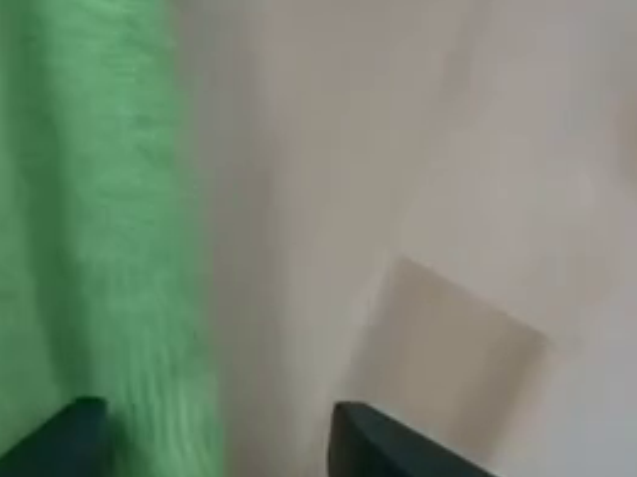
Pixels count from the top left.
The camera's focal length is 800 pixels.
What's nearer the camera in this picture, the spot at pixel 339,436 or the spot at pixel 576,8?
spot at pixel 339,436
For this image, determine the depth of the spot at pixel 505,214. Report lengths in mm. Roughly is fine. Number only.
156
How far is the spot at pixel 503,192 from where the picture was taken, in mm? Roughly is fine. Number only.
158
